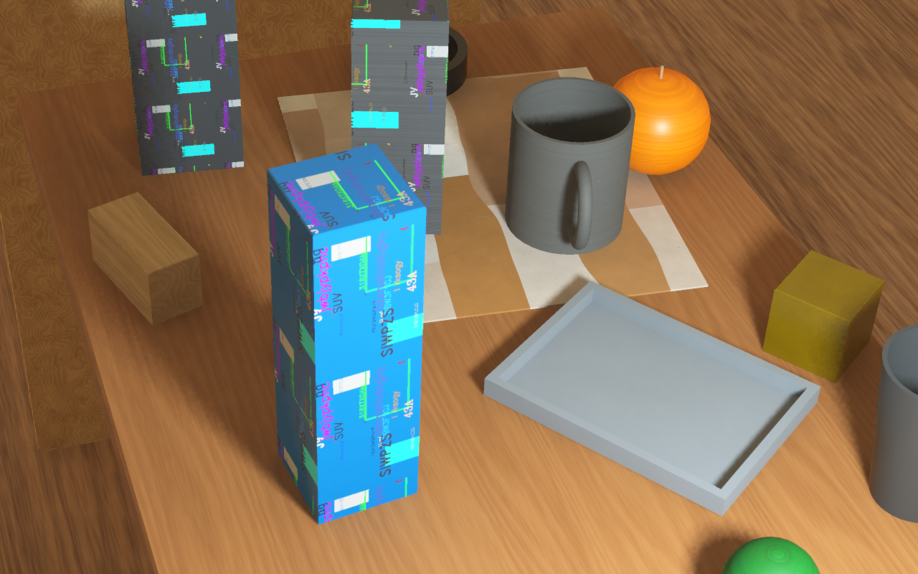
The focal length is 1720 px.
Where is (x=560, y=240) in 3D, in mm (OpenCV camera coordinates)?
(72, -33, 1226)

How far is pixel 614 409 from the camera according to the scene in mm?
1105

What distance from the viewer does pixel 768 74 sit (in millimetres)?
2752

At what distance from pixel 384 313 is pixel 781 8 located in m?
2.118

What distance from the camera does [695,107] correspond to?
1273 mm

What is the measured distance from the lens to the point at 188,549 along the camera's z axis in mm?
1004

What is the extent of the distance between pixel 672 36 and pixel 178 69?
5.601 ft

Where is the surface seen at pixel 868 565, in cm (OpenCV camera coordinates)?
(24.2, 16.4, 101.5)

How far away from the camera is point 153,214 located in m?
1.180

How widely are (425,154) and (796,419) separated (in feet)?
1.033

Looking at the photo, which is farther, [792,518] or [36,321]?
[36,321]

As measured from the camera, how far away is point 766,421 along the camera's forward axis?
3.612ft

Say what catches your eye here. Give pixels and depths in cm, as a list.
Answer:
- tray [654,395]: 111.6 cm
- box [347,328]: 93.7 cm

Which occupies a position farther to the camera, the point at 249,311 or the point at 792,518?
the point at 249,311

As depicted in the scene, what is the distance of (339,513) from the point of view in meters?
1.025

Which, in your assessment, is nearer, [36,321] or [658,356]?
[658,356]

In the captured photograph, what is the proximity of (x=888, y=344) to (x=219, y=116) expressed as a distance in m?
0.527

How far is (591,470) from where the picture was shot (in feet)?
3.501
